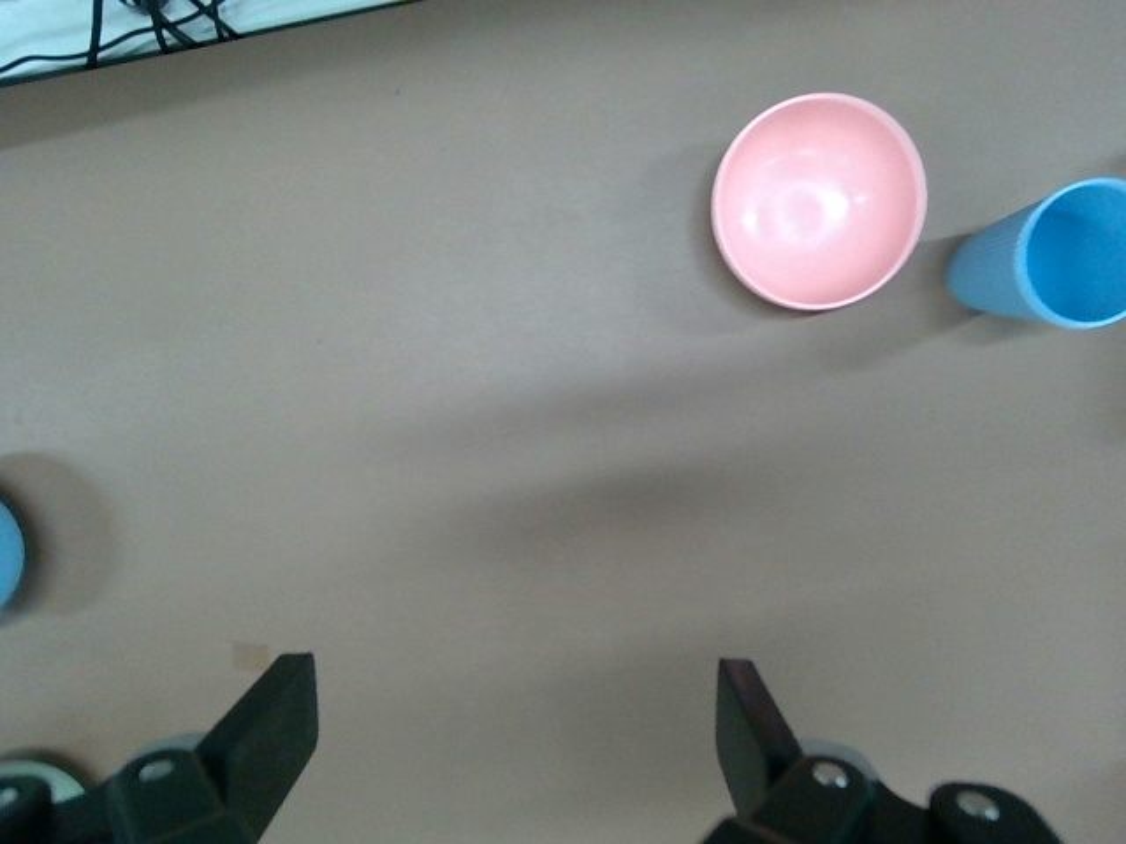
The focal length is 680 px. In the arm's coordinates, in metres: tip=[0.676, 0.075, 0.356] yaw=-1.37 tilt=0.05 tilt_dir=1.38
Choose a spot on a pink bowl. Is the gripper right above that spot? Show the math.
Pink bowl: pixel (818, 194)
Where the gripper would land: (569, 456)
Error right in the picture ≈ 0.178 m
Error up in the picture ≈ 0.187 m
Picture right, in the arm's axes = (cos(yaw), sin(yaw)) = (cos(-1.37), sin(-1.37)) = (0.199, -0.980)
Picture up, in the arm's axes = (-sin(yaw), cos(yaw)) = (0.980, 0.199)
Move = error right × picture right + error up × picture up = 0.178 × (0.199, -0.980) + 0.187 × (0.980, 0.199) = (0.219, -0.137) m
New position = tip + move = (0.676, 0.075) + (0.219, -0.137) = (0.895, -0.062) m
Distance to move = √(0.219² + (-0.137)²) = 0.258 m
Lined up (within 0.02 m)? 0.258 ≥ 0.02, so no
